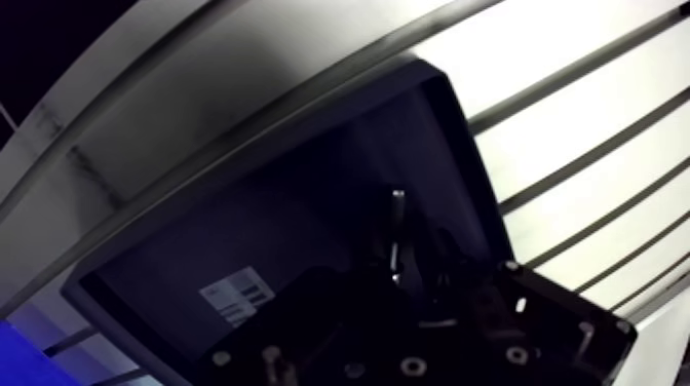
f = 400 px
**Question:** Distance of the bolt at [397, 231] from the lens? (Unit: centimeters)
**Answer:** Around 17.2 centimeters.

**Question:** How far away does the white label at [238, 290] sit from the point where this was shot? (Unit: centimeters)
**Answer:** Around 19.8 centimeters.

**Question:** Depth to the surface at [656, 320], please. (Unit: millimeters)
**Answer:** Around 240 millimeters.

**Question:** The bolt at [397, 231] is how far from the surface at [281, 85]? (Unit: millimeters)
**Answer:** Around 80 millimeters.

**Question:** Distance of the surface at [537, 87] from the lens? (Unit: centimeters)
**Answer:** Around 16.5 centimeters.

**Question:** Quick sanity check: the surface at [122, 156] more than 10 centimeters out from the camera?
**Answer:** Yep.

